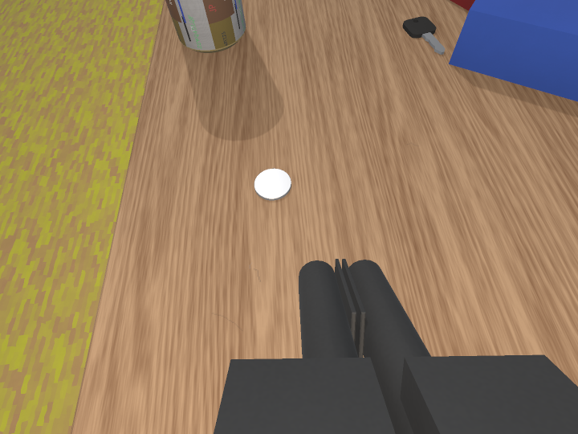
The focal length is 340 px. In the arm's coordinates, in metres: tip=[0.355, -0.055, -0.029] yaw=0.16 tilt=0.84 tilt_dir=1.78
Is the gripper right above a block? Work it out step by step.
Block: at (523, 43)
Where the gripper would land if lowered straight down: (329, 329)
Gap right in the picture: about 0.125 m
Gap up in the picture: about 0.158 m
Picture right, in the arm's axes = (cos(yaw), sin(yaw)) = (cos(0.16), sin(0.16)) = (0.987, 0.159)
Picture up, in the arm's axes = (-sin(yaw), cos(yaw)) = (-0.159, 0.987)
Move = gap right * picture right + gap up * picture up = 0.125 * (0.987, 0.159) + 0.158 * (-0.159, 0.987) = (0.098, 0.176) m
Goal = tip + move = (0.355, -0.055) + (0.098, 0.176) = (0.453, 0.121) m
Length of the move = sqrt(0.098^2 + 0.176^2) = 0.201 m
Lined up (within 0.02 m)? 0.201 >= 0.02, so no
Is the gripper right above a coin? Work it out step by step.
Coin: at (272, 184)
Where the gripper would land if lowered straight down: (329, 329)
Gap right in the picture: about -0.027 m
Gap up in the picture: about 0.079 m
Picture right, in the arm's axes = (cos(yaw), sin(yaw)) = (cos(0.16), sin(0.16)) = (0.987, 0.159)
Picture up, in the arm's axes = (-sin(yaw), cos(yaw)) = (-0.159, 0.987)
Move = gap right * picture right + gap up * picture up = -0.027 * (0.987, 0.159) + 0.079 * (-0.159, 0.987) = (-0.039, 0.074) m
Goal = tip + move = (0.355, -0.055) + (-0.039, 0.074) = (0.316, 0.019) m
Length of the move = sqrt((-0.039)^2 + 0.074^2) = 0.084 m
Lined up (within 0.02 m)? 0.084 >= 0.02, so no
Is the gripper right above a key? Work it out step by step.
Key: at (424, 31)
Where the gripper would land if lowered straight down: (329, 329)
Gap right in the picture: about 0.084 m
Gap up in the picture: about 0.211 m
Picture right, in the arm's axes = (cos(yaw), sin(yaw)) = (cos(0.16), sin(0.16)) = (0.987, 0.159)
Picture up, in the arm's axes = (-sin(yaw), cos(yaw)) = (-0.159, 0.987)
Move = gap right * picture right + gap up * picture up = 0.084 * (0.987, 0.159) + 0.211 * (-0.159, 0.987) = (0.049, 0.222) m
Goal = tip + move = (0.355, -0.055) + (0.049, 0.222) = (0.404, 0.167) m
Length of the move = sqrt(0.049^2 + 0.222^2) = 0.227 m
Lined up (within 0.02 m)? 0.227 >= 0.02, so no
